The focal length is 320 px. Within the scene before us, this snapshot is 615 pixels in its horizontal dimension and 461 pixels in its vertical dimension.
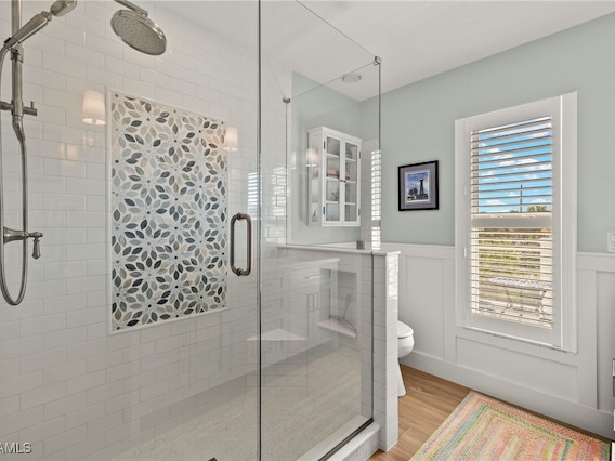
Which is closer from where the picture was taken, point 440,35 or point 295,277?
point 295,277

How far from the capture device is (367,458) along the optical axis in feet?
5.71

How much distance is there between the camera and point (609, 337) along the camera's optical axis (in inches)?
75.7

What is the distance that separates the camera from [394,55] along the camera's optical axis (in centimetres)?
240

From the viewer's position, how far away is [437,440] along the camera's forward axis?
1861mm

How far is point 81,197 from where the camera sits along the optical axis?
1372 millimetres

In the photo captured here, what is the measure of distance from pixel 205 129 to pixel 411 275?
6.75 feet

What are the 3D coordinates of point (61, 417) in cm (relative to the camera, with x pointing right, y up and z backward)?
(-106, -80, -137)

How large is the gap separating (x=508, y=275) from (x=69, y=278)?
2.61m

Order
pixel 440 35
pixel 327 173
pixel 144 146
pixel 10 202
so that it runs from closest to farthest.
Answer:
pixel 10 202, pixel 144 146, pixel 327 173, pixel 440 35

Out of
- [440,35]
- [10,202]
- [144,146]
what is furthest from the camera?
[440,35]

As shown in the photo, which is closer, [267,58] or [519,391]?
[267,58]

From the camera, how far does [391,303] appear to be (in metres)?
1.87

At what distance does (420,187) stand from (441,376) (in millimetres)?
1547

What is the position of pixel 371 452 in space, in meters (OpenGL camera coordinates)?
(0.35, -1.23, -1.77)

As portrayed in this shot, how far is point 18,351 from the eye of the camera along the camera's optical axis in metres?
1.27

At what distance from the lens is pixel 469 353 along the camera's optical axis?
8.05 ft

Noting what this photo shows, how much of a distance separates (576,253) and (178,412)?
249cm

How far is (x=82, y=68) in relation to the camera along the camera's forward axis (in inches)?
53.6

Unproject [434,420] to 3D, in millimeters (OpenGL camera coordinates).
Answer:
(805, -1206, -2048)

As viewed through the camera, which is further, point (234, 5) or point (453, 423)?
point (453, 423)

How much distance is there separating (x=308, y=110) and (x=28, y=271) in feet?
4.77

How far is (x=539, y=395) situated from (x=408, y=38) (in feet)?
8.30
